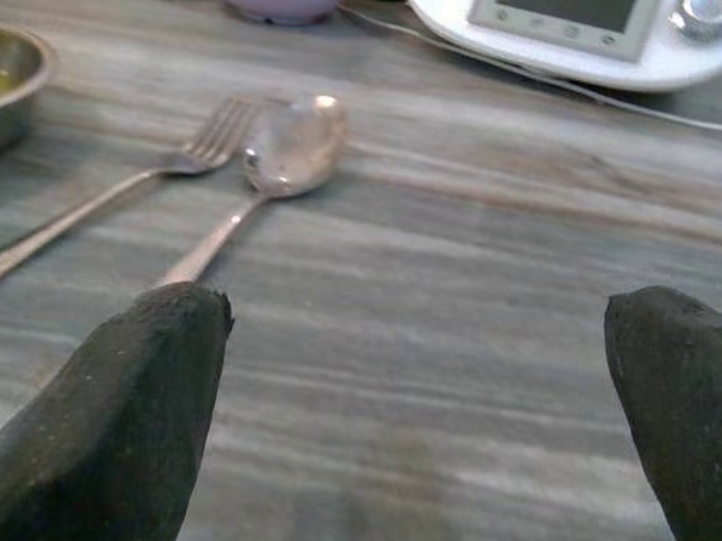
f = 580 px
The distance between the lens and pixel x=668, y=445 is 8 cm.
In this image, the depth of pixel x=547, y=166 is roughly 30 cm.
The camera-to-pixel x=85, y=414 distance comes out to 6 cm.
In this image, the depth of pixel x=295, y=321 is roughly 18 cm.
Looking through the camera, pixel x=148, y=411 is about 7 cm away.
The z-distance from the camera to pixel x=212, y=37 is 41 cm.
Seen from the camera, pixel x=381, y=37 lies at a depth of 47 cm.
